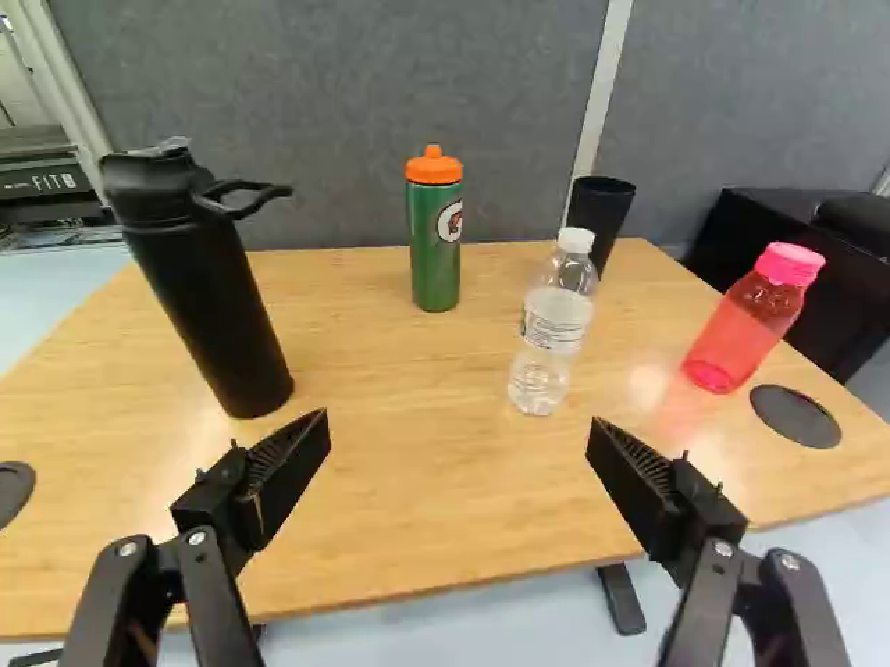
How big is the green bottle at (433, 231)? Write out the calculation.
Real span ~ 22.4 cm
Opposite edges: (433, 143), (433, 311)
Span in pixels = 311 - 143 = 168 px
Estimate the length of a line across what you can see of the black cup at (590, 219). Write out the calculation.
Real span ~ 7.8 cm
Opposite edges: (568, 212), (618, 230)
Span in pixels = sqrt((618 - 568)**2 + (230 - 212)**2) = 53 px
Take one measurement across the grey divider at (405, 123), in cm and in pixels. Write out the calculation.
Real span ~ 82.3 cm
Opposite edges: (104, 123), (580, 123)
Span in pixels = 580 - 104 = 476 px
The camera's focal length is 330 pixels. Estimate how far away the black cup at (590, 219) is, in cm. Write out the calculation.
Distance from the camera = focal length * real span / span in pixels = 330 * 7.8 / 53 = 48.6 cm
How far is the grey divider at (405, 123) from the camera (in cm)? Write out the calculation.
Distance from the camera = focal length * real span / span in pixels = 330 * 82.3 / 476 = 57.1 cm
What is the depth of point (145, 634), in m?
0.091
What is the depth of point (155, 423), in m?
0.355
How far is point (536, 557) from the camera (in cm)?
26.9
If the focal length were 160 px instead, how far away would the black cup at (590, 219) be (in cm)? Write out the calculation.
Distance from the camera = focal length * real span / span in pixels = 160 * 7.8 / 53 = 23.5 cm
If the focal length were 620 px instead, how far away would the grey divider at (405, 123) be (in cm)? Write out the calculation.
Distance from the camera = focal length * real span / span in pixels = 620 * 82.3 / 476 = 107.2 cm
